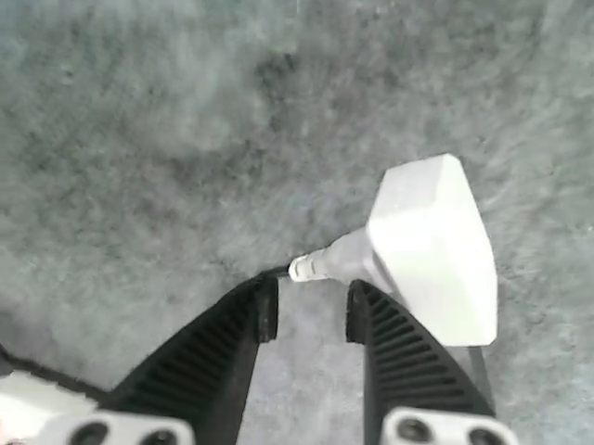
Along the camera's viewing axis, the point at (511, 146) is 11 centimeters out.
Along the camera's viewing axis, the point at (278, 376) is 18 centimeters out.
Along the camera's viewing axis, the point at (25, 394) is 20 centimeters out.
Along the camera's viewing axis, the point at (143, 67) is 11 centimeters out.
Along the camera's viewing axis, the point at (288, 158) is 12 centimeters out.
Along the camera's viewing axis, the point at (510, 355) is 15 centimeters out.
